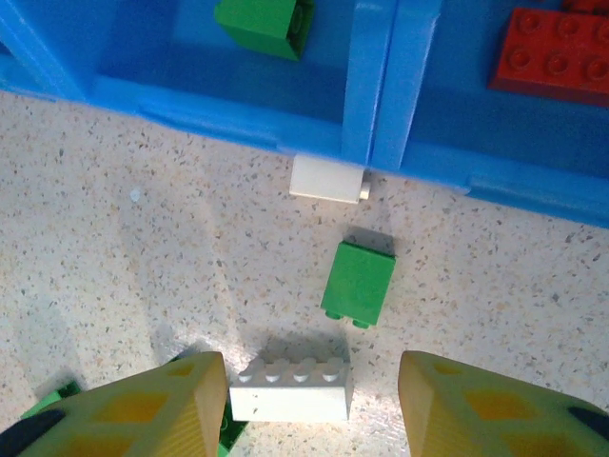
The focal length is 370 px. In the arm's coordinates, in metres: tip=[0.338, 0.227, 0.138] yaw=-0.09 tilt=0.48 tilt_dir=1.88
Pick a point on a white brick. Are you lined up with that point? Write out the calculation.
White brick: pixel (309, 390)
Spot straight below the gripper: (351, 292)
Gap right in the picture ≈ -0.021 m
Gap up in the picture ≈ -0.049 m
Picture right, in the arm's axes = (cos(yaw), sin(yaw)) = (cos(-0.09), sin(-0.09)) = (0.996, -0.090)
Picture up, in the arm's axes = (-sin(yaw), cos(yaw)) = (0.090, 0.996)
Move = gap right · picture right + gap up · picture up = -0.021 · (0.996, -0.090) + (-0.049) · (0.090, 0.996) = (-0.025, -0.047) m
New position = tip + move = (0.338, 0.227) + (-0.025, -0.047) = (0.313, 0.180) m
Distance to move = √((-0.025)² + (-0.047)²) = 0.053 m
Lined up (within 0.02 m)? 0.053 ≥ 0.02, so no
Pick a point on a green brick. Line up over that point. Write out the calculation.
Green brick: pixel (271, 28)
Spot straight below the gripper: (351, 292)
Gap right in the picture ≈ -0.035 m
Gap up in the picture ≈ 0.133 m
Picture right, in the arm's axes = (cos(yaw), sin(yaw)) = (cos(-0.09), sin(-0.09)) = (0.996, -0.090)
Picture up, in the arm's axes = (-sin(yaw), cos(yaw)) = (0.090, 0.996)
Move = gap right · picture right + gap up · picture up = -0.035 · (0.996, -0.090) + 0.133 · (0.090, 0.996) = (-0.023, 0.136) m
New position = tip + move = (0.338, 0.227) + (-0.023, 0.136) = (0.315, 0.363) m
Distance to move = √((-0.023)² + 0.136²) = 0.138 m
Lined up before the move (within 0.02 m)? 0.138 ≥ 0.02, so no
